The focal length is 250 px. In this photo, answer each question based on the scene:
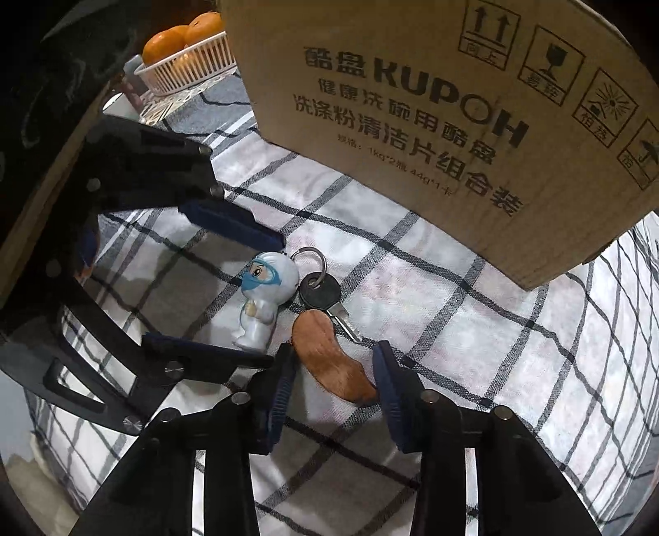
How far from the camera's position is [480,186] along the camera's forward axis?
0.094m

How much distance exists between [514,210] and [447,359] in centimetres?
8.1

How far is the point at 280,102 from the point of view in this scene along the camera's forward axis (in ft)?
0.419

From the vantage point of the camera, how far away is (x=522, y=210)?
0.087m

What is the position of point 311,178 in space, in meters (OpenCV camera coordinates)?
(-0.015, -0.072, 0.163)

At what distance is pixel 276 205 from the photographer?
0.158 m

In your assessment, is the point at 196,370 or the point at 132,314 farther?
the point at 132,314

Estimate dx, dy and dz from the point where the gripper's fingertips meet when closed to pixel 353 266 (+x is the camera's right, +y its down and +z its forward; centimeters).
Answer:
(1.0, -4.6, 1.1)

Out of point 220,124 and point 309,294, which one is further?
point 220,124

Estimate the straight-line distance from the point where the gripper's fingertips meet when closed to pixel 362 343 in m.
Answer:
0.015

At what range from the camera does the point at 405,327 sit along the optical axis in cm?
12.7

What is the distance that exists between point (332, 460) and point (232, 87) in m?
0.378

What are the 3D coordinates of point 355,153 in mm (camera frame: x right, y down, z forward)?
(13, -77, 135)

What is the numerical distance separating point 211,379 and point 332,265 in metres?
0.087

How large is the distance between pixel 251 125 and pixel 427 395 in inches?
9.48

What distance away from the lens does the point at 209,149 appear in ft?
0.359

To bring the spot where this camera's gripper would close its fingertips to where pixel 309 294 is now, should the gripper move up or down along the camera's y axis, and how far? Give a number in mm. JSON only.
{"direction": "up", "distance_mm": 31}

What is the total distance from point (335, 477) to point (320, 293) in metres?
0.098

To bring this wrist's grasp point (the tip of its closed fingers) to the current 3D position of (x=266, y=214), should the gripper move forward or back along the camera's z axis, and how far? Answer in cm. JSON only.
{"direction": "forward", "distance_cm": 2.7}

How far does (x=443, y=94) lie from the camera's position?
0.224 ft

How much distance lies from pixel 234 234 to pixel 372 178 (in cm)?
8.8

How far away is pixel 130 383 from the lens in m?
0.122

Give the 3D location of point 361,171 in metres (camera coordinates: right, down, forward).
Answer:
(0.017, -0.070, 0.147)

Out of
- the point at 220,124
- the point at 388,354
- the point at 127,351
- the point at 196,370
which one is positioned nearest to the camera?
the point at 127,351

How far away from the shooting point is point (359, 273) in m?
0.139

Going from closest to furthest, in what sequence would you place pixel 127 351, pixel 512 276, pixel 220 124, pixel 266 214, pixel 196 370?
pixel 127 351
pixel 196 370
pixel 512 276
pixel 266 214
pixel 220 124

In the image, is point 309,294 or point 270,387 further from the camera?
point 309,294
